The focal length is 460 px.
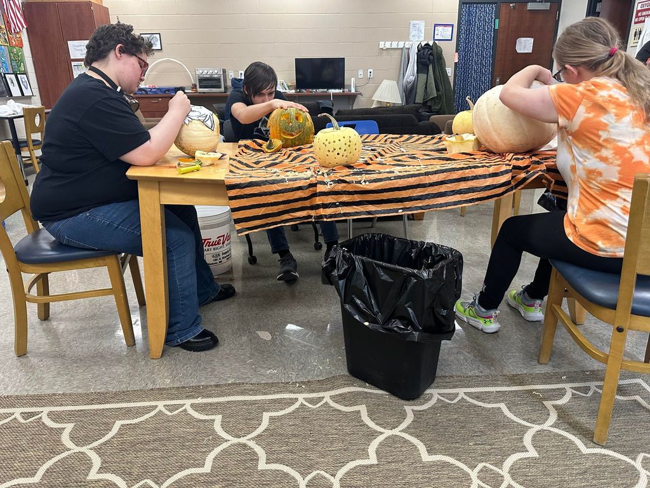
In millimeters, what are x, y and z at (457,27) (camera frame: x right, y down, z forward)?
(2013, -3288, 6996)

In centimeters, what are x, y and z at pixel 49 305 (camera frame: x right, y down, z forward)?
(-128, 29, 214)

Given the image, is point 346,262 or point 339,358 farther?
point 339,358

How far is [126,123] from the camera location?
59.9 inches

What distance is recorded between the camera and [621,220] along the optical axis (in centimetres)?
131

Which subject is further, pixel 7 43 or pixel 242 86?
pixel 7 43

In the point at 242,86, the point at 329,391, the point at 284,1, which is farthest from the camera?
the point at 284,1

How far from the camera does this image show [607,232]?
1.33 metres

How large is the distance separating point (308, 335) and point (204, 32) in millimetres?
6198

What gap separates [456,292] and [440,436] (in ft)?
1.40

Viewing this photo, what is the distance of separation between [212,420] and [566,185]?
1.43 m

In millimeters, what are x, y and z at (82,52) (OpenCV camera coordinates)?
(-3362, -2650, 6367)

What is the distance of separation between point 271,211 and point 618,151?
3.37ft

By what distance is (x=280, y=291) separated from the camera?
2336 mm

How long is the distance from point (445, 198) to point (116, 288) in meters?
1.25

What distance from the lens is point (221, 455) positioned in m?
1.29

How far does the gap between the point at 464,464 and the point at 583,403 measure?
0.51 meters

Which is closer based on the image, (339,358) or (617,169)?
(617,169)

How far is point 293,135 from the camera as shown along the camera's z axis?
1924 millimetres

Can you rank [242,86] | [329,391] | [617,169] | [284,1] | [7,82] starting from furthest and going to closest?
[284,1] → [7,82] → [242,86] → [329,391] → [617,169]

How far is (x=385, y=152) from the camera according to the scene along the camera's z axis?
1817mm

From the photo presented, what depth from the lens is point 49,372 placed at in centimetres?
168

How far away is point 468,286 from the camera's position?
237cm
